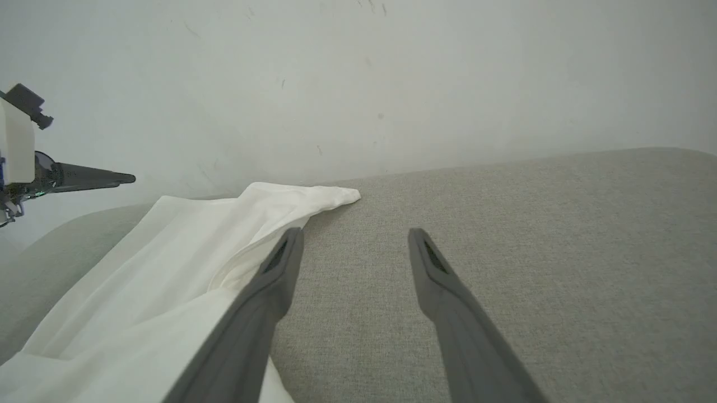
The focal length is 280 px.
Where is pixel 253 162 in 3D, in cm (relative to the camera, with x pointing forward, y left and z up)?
(55.6, 20.9, 7.7)

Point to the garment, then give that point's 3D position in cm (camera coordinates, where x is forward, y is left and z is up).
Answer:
(167, 268), at (28.4, 19.8, -7.1)

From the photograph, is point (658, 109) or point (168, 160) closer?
point (658, 109)

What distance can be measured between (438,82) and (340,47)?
164 millimetres

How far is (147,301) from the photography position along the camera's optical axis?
25.1 centimetres

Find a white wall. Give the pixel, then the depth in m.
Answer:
(392, 83), 0.447 m

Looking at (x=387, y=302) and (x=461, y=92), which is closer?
(x=387, y=302)

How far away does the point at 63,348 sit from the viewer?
0.227m

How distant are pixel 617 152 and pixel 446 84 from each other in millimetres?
246

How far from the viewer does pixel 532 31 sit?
1.268ft

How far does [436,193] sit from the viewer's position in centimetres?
32.0

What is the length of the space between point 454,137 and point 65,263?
2.036ft

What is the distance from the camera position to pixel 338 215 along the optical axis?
0.317 meters

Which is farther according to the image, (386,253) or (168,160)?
(168,160)

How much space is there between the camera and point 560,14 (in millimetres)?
370

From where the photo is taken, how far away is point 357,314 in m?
0.207

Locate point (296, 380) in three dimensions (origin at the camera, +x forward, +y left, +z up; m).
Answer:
(0.179, 0.040, -0.118)

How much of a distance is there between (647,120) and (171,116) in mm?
841

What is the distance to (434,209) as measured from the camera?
0.965 ft
